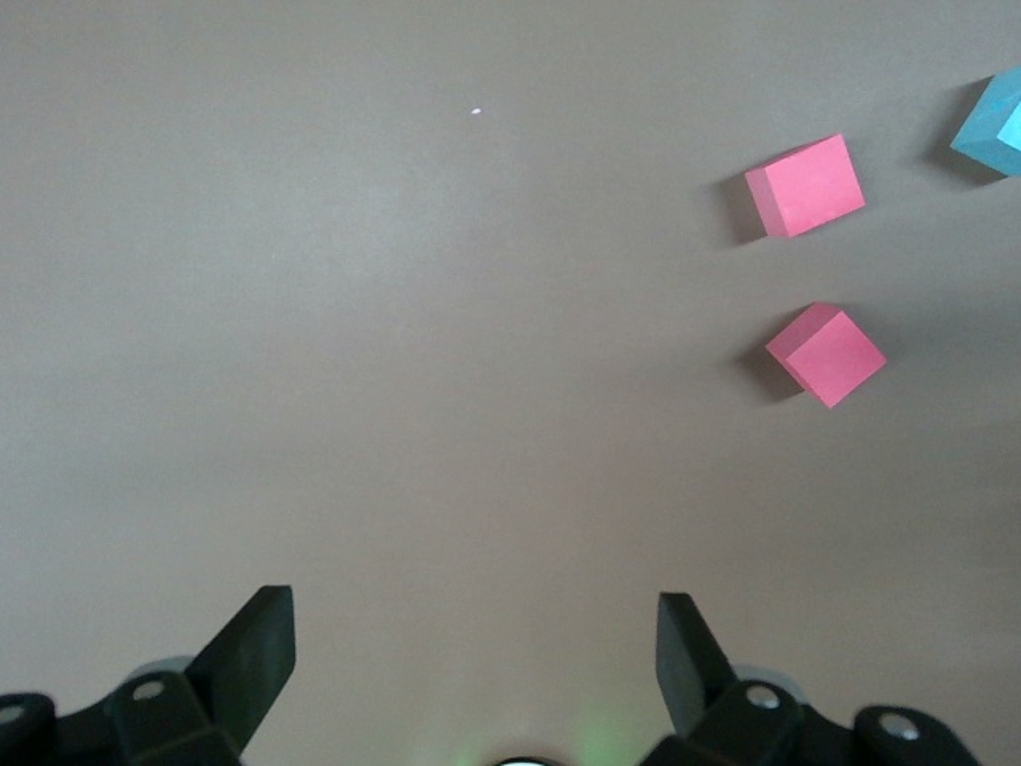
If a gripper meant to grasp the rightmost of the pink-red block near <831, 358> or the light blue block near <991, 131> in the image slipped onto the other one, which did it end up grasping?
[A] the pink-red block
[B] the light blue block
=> [A] the pink-red block
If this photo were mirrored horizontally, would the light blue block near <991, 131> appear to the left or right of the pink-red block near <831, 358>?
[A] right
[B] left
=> [B] left
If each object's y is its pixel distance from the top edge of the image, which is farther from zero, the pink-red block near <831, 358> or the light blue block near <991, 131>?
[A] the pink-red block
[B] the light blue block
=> [A] the pink-red block
